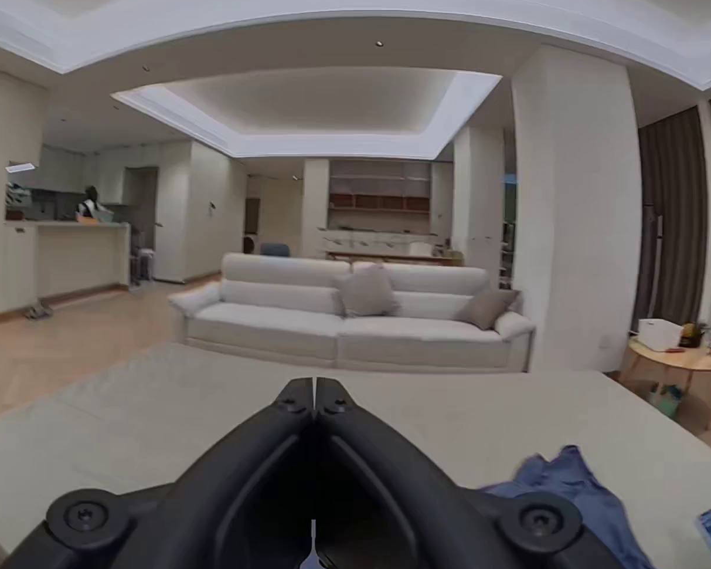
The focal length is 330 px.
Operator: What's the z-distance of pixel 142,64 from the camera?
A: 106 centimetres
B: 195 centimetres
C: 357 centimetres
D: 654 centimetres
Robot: B
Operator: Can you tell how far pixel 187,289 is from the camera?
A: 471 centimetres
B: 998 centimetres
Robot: A
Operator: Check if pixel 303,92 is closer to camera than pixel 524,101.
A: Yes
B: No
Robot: B
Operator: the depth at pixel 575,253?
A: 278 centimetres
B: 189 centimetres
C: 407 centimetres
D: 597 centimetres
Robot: B
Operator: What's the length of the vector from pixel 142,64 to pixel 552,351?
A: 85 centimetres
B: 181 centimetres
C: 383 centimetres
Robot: C
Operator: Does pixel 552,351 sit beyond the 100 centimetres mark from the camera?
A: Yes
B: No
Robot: A
